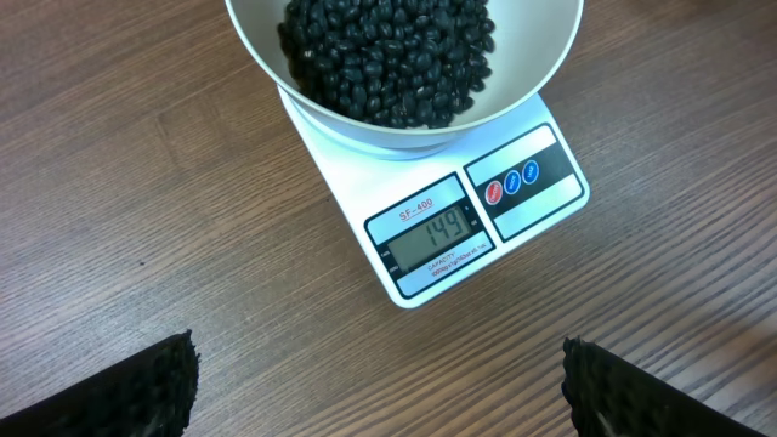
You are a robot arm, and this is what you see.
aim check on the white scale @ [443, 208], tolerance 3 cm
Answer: no
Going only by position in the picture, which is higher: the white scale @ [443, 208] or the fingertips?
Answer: the white scale @ [443, 208]
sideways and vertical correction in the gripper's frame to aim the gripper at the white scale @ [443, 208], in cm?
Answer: 3.4 cm right / 3.0 cm down
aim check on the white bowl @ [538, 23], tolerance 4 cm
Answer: no
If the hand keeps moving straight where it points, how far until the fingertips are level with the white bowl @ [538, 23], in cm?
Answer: 16.5 cm
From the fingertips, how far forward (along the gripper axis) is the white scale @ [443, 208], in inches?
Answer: 6.1 in
